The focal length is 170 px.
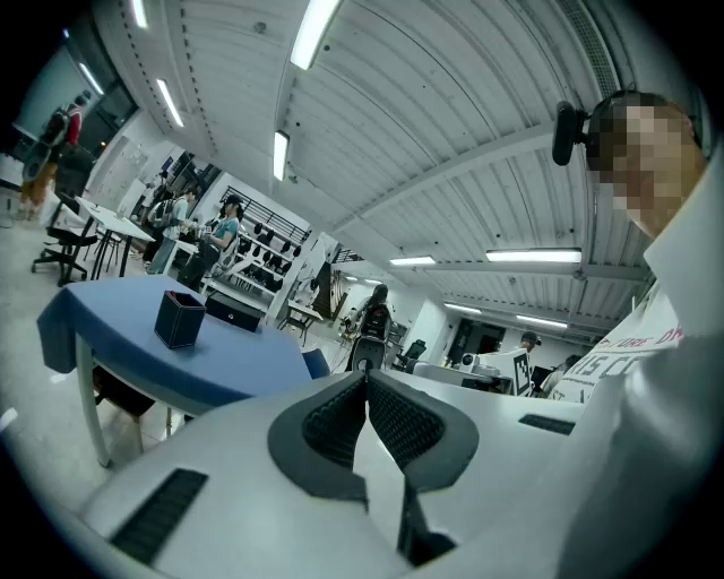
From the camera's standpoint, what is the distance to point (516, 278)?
263.6 cm

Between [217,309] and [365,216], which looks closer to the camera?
[217,309]

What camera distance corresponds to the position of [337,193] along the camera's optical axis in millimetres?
3062

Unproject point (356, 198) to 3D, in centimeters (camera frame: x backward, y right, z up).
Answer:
(-295.9, -11.6, 165.9)

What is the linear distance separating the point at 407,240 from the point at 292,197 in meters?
3.070

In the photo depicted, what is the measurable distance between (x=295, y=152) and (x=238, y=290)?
10.158 ft

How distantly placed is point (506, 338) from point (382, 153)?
19.722ft

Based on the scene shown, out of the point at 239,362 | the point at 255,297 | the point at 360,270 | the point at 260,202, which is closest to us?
the point at 239,362

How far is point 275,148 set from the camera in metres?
1.810

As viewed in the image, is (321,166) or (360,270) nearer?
(321,166)

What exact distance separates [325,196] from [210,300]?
11.013 ft

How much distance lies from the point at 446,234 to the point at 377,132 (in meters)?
1.933

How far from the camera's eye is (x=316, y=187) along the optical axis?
2704mm

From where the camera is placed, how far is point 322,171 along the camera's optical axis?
257.8 cm

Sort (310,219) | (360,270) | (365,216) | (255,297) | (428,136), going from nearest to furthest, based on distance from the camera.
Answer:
(428,136) < (365,216) < (255,297) < (310,219) < (360,270)

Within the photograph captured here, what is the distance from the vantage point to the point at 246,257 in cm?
305.7

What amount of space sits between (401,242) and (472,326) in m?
3.634

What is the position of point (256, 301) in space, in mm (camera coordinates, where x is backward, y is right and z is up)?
(-3523, -2436, -315)

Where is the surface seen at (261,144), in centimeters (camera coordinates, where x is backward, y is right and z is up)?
(-220.8, -177.7, 252.6)

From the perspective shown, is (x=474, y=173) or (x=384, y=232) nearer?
(x=474, y=173)

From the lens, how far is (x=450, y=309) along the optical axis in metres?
5.059

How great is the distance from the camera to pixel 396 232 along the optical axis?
3443mm

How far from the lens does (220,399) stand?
0.919ft
